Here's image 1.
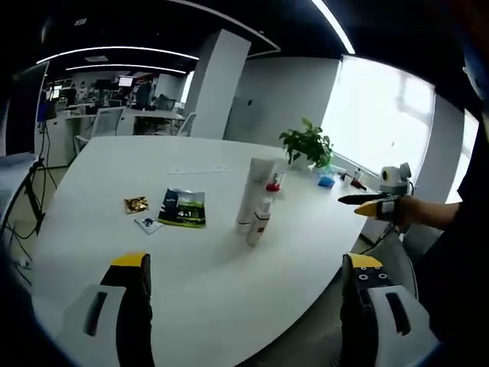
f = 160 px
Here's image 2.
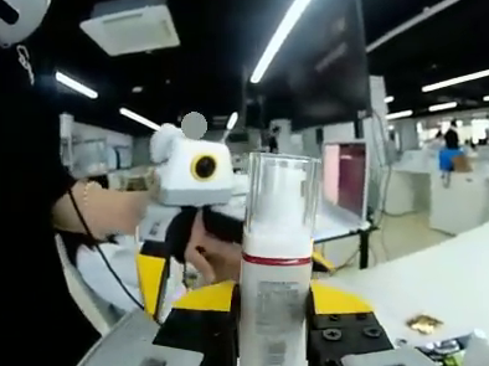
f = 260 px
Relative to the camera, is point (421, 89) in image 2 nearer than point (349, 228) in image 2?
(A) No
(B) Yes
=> A
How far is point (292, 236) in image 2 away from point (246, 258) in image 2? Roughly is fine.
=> 21 mm
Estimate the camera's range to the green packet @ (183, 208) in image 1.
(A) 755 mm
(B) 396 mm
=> B
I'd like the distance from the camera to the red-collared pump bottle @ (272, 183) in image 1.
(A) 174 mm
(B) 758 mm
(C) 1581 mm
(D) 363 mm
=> D
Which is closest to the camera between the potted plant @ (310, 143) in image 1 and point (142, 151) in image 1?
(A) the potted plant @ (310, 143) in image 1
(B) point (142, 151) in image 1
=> B
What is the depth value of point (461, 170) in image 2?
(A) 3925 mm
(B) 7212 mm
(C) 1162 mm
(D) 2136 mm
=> D
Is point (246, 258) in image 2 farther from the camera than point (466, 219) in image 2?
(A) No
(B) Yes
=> A
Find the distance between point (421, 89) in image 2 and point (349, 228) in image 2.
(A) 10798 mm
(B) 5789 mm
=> B
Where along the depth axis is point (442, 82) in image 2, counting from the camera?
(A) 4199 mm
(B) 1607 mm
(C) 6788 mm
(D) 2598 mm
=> A
